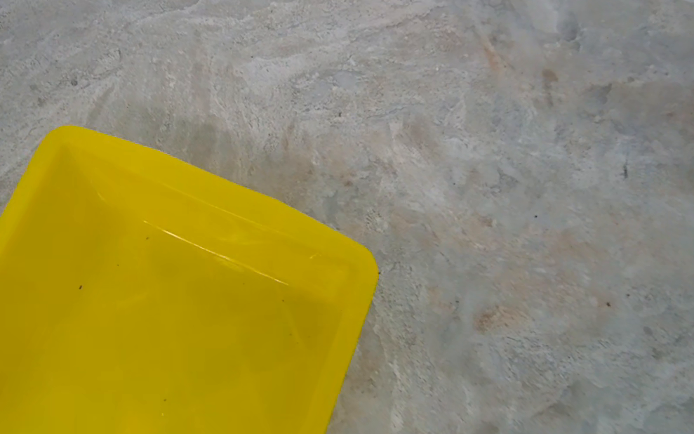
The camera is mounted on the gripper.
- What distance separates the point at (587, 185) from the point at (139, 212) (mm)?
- Approx. 296mm.
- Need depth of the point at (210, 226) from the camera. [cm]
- Approx. 24cm.
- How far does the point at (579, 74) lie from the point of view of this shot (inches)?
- Approx. 15in.
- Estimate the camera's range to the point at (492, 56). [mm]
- Approx. 381mm.
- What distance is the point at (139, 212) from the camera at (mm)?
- Approx. 271mm.
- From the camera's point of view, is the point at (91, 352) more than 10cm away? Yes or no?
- Yes.
